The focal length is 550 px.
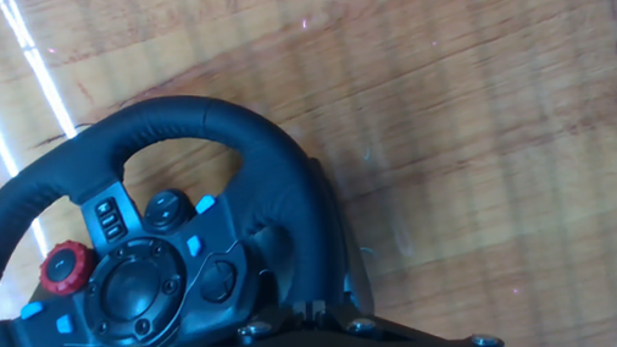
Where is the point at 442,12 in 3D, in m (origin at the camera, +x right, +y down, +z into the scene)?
(0.115, -0.139, 0.471)

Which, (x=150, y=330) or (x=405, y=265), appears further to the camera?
(x=405, y=265)

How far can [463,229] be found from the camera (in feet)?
1.728

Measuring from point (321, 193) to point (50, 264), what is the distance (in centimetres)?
18.7

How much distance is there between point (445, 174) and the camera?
51.2 cm

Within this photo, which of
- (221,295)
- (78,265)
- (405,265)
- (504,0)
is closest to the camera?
(221,295)

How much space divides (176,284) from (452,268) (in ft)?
0.964

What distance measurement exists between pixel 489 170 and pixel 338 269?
0.246m

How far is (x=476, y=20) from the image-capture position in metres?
0.474

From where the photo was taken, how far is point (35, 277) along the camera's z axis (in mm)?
529

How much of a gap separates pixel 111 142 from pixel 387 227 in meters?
0.261

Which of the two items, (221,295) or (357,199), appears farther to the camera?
(357,199)

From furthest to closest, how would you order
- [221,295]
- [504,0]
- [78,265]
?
[504,0] > [78,265] > [221,295]

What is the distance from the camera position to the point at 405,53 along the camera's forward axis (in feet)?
1.575

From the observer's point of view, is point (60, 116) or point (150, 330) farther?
point (60, 116)

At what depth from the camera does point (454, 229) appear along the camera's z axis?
1.727 ft

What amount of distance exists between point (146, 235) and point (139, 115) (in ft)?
0.284

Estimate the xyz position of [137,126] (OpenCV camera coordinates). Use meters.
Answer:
(-0.123, -0.034, 0.398)

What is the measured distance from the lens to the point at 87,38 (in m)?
0.470

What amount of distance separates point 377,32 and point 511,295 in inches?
11.37

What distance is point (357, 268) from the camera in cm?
47.5

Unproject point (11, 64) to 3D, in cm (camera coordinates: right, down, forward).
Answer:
(-25.3, -9.3, 47.4)

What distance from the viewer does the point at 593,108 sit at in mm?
497
